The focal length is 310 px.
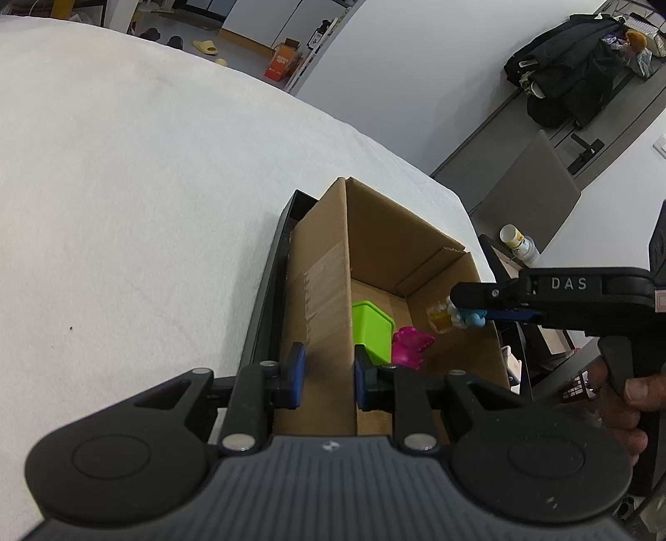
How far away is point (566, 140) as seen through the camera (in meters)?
0.953

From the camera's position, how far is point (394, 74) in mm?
1270

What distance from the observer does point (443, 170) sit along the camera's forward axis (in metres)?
1.659

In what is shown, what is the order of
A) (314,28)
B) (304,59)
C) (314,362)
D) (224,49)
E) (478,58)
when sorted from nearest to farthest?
1. (314,362)
2. (478,58)
3. (304,59)
4. (224,49)
5. (314,28)

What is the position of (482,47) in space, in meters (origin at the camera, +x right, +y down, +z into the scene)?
(0.763, -1.163, 1.094)

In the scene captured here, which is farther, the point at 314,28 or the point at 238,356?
the point at 314,28

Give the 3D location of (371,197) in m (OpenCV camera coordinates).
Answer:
(0.033, -0.065, 0.241)

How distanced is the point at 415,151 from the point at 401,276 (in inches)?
60.71

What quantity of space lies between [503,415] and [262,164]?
37.5 centimetres

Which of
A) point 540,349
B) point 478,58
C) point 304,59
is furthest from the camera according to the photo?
point 304,59

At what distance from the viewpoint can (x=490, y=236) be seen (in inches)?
34.39

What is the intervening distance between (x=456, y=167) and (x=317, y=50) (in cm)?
99.1

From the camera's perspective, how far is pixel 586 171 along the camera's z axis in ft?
2.787

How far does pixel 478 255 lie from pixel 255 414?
0.647m

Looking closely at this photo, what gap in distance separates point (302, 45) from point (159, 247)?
2.189 meters

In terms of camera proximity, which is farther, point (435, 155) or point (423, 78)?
point (435, 155)

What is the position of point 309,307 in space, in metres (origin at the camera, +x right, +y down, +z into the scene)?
(-0.012, 0.017, 0.178)

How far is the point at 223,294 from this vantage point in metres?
0.232

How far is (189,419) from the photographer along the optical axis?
0.210 ft

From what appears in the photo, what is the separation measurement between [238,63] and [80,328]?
220.2 centimetres

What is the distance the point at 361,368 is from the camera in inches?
4.57

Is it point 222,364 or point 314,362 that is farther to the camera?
point 222,364

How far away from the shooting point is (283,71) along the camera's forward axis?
1756mm
